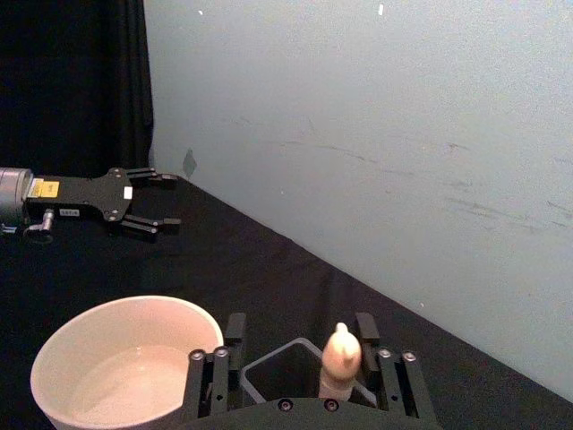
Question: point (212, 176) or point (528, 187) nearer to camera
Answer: point (528, 187)

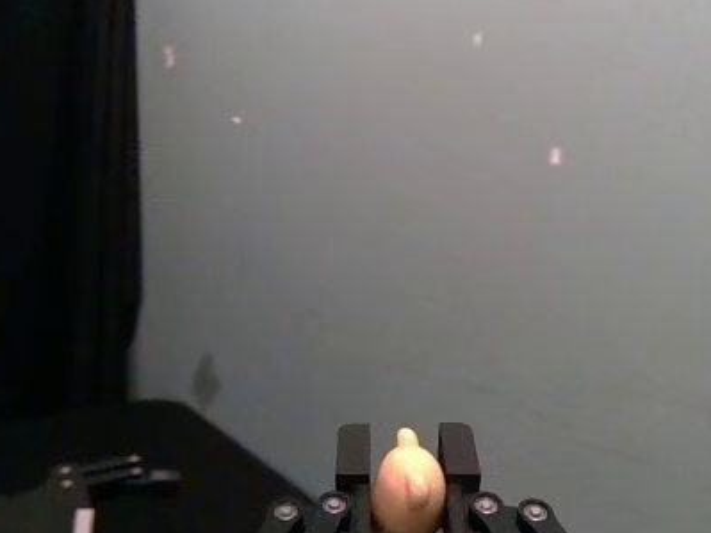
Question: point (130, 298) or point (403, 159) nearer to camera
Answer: point (403, 159)

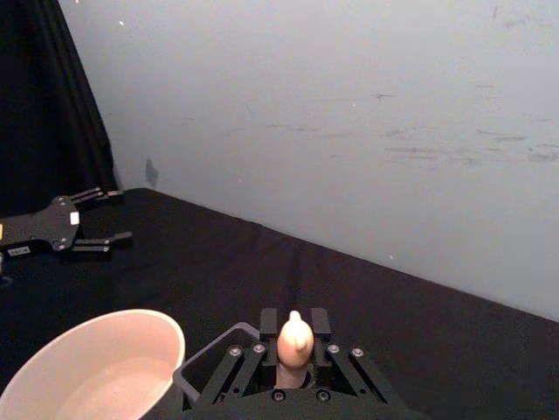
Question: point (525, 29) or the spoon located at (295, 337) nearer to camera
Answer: spoon located at (295, 337)

